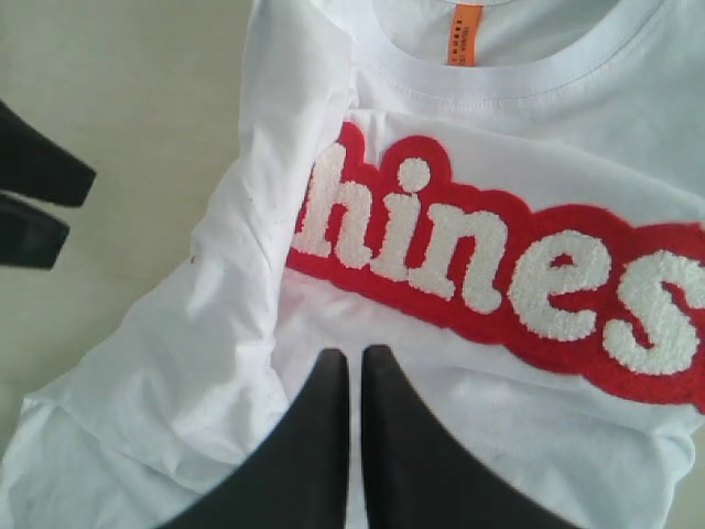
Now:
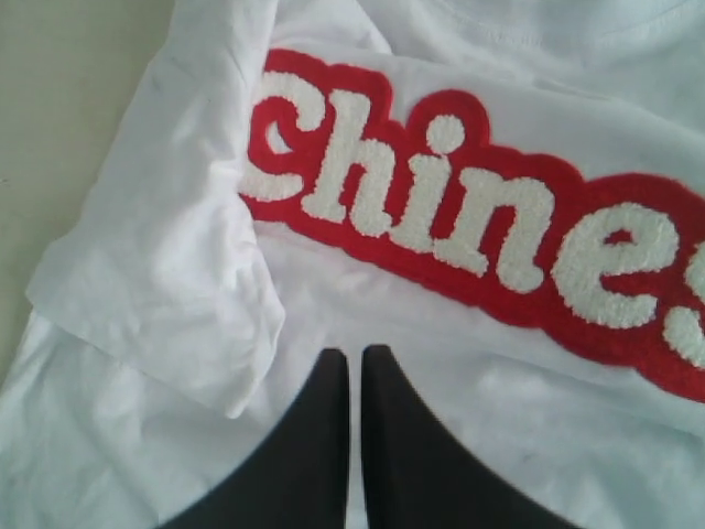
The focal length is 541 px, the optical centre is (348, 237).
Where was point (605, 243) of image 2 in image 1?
[551, 266]
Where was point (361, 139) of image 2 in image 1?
[341, 182]
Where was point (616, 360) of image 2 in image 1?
[566, 368]
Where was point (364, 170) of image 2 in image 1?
[345, 209]
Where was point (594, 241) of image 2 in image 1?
[541, 265]
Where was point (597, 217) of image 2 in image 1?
[543, 244]
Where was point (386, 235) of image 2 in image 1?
[367, 266]
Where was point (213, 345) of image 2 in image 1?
[215, 373]
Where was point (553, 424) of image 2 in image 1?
[518, 427]
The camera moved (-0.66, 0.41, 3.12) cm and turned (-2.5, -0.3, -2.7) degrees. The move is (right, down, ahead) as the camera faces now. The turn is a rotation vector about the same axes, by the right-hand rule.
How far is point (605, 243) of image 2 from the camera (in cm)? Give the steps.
In image 1: (551, 266)
Lens distortion: small
With the camera's turn undone = (551, 266) rotated by (2.5, 0.3, 2.7) degrees = (553, 252)
Parallax in x = 553 − 605 = -52 px
Pixels from centre = 553 − 348 = 205 px
Depth = (focal length × move right − pixels from centre × move ahead) / parallax = (541 × (-0.66) − 205 × 3.12) / (-52) = (-357.06 − 639.6) / (-52) = -996.66 / (-52) = 19.2 cm
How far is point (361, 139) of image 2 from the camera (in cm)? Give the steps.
In image 1: (341, 182)
Lens distortion: small
With the camera's turn undone = (341, 182) rotated by (2.5, 0.3, 2.7) degrees = (347, 158)
Parallax in y = 158 − 139 = 19 px
Pixels from centre = 158 − 237 = -79 px
Depth = (focal length × move down − pixels from centre × move ahead) / parallax = (541 × 0.41 − (-79) × 3.12) / 19 = (221.81 − (-246.48)) / 19 = 468.29 / 19 = 24.6 cm
